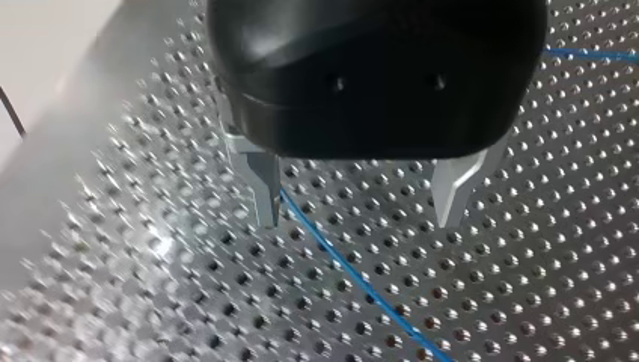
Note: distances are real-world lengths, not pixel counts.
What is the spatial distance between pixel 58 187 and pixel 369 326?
221 millimetres

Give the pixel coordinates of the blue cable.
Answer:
(354, 275)

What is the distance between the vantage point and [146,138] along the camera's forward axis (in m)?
0.318

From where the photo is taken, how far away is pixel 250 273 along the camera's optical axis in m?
0.293

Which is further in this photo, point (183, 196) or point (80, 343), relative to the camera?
point (183, 196)

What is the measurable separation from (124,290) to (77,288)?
0.090ft

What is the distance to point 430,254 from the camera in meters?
0.310

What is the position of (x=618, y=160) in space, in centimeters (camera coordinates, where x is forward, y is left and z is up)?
(35.1, -22.4, 2.6)

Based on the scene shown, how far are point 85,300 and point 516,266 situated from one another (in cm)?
27.8

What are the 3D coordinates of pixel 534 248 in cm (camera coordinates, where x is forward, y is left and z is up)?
(31.9, -14.5, -3.7)

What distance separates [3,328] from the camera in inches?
10.52

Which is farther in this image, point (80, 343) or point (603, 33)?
point (603, 33)

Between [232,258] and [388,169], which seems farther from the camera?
[388,169]

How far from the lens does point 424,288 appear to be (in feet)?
0.989

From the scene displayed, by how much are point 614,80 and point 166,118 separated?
1.166 ft

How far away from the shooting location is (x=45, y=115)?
31.5 centimetres

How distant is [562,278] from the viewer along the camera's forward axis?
313 mm

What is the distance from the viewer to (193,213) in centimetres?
30.3
